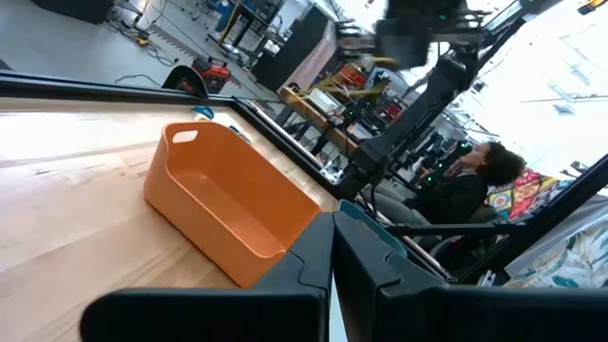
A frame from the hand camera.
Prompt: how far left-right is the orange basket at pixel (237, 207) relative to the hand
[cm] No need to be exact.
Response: 11 left

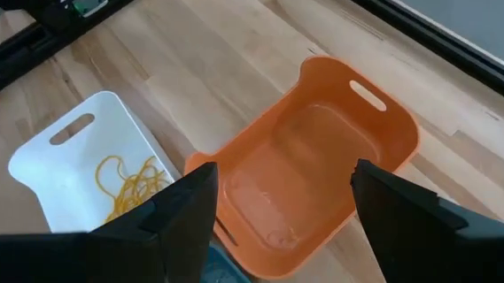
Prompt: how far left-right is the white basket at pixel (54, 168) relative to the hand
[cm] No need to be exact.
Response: 27 left

